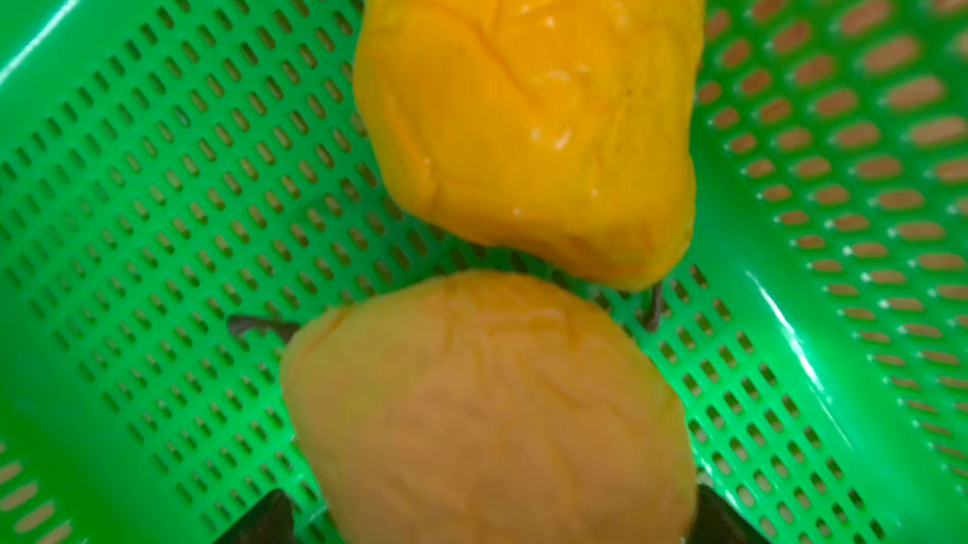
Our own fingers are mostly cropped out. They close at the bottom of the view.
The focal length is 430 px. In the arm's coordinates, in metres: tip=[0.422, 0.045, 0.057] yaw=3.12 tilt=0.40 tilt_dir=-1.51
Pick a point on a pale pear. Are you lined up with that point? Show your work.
Pale pear: at (489, 425)
Going straight down, the gripper lands at: (498, 424)
Error right in the picture ≈ -0.001 m
Error up in the picture ≈ 0.026 m
Picture right, in the arm's axes = (cos(yaw), sin(yaw)) = (cos(3.12), sin(3.12)) = (-1.000, 0.022)
Picture up, in the arm's axes = (-sin(yaw), cos(yaw)) = (-0.022, -1.000)
Move = error right × picture right + error up × picture up = -0.001 × (-1.000, 0.022) + 0.026 × (-0.022, -1.000) = (0.000, -0.026) m
New position = tip + move = (0.422, 0.045) + (0.000, -0.026) = (0.422, 0.019) m
Distance to move = √(0.000² + (-0.026)²) = 0.026 m
Lined up (within 0.02 m)? 0.026 ≥ 0.02, so no
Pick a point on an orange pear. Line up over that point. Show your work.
Orange pear: at (535, 86)
Going straight down, the gripper lands at: (498, 424)
Error right in the picture ≈ 0.006 m
Error up in the picture ≈ 0.081 m
Picture right, in the arm's axes = (cos(yaw), sin(yaw)) = (cos(3.12), sin(3.12)) = (-1.000, 0.022)
Picture up, in the arm's axes = (-sin(yaw), cos(yaw)) = (-0.022, -1.000)
Move = error right × picture right + error up × picture up = 0.006 × (-1.000, 0.022) + 0.081 × (-0.022, -1.000) = (-0.008, -0.081) m
New position = tip + move = (0.422, 0.045) + (-0.008, -0.081) = (0.414, -0.036) m
Distance to move = √((-0.008)² + (-0.081)²) = 0.081 m
Already lined up (within 0.02 m)? 0.081 ≥ 0.02, so no
